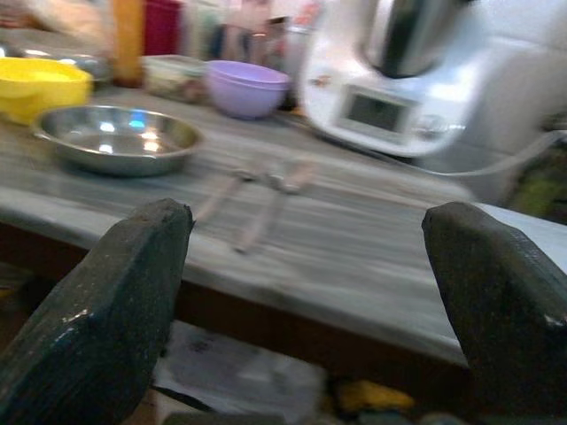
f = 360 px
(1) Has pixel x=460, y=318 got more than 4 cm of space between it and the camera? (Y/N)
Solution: Y
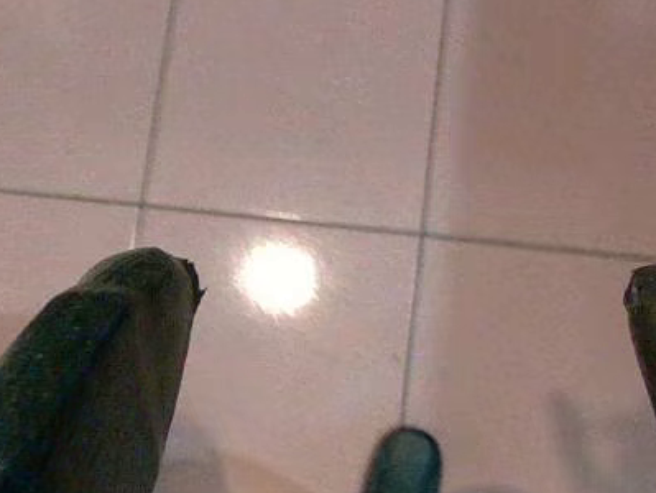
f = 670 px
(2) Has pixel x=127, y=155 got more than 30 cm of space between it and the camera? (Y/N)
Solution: Y
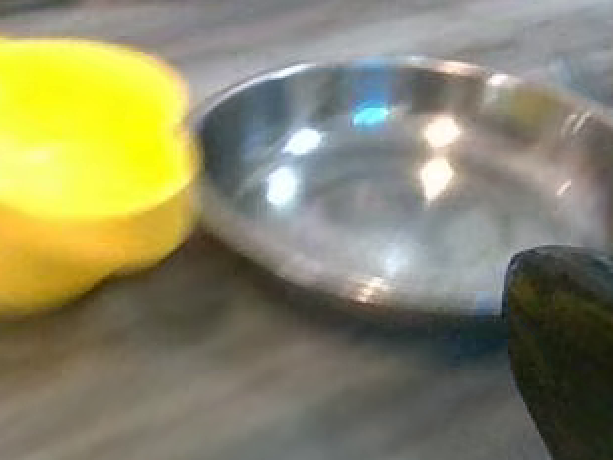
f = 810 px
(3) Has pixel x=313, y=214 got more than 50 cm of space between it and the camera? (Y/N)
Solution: N
